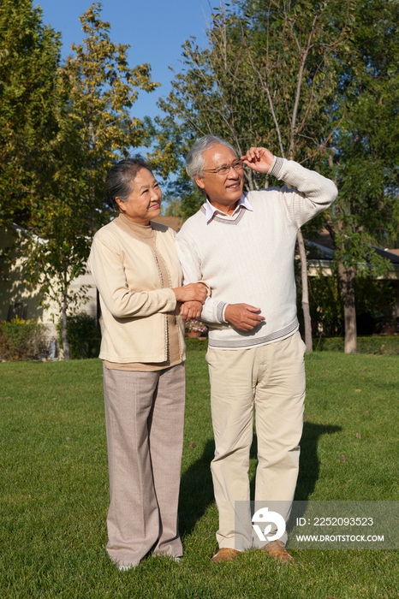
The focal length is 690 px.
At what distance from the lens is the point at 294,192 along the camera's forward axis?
4.43 metres

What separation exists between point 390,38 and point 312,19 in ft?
19.0

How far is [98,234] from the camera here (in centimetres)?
420

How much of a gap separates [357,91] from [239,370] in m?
20.0

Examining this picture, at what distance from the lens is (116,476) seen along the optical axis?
420 centimetres

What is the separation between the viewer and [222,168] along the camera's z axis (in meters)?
4.27

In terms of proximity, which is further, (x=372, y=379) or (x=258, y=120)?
(x=258, y=120)

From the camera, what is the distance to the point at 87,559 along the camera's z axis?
4230 mm

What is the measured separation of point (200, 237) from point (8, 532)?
244cm

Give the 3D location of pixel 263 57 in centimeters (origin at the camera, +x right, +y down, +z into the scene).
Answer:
(166, -628, 1781)

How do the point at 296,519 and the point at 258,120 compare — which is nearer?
the point at 296,519

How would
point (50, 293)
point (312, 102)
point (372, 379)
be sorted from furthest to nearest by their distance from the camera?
1. point (50, 293)
2. point (312, 102)
3. point (372, 379)

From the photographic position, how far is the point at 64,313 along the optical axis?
1970cm

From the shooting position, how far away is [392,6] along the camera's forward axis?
21359 millimetres

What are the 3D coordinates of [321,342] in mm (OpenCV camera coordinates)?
(4168, 1477, 23438)

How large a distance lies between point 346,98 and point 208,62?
4.87 m

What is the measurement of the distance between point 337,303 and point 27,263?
41.4ft

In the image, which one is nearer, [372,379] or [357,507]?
[357,507]

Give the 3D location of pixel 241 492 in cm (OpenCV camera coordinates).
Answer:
(26, 123, 436)

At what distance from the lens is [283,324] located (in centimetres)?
431

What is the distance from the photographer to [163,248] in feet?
14.3

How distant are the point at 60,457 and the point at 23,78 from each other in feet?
50.7

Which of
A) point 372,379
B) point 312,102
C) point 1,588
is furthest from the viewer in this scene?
point 312,102
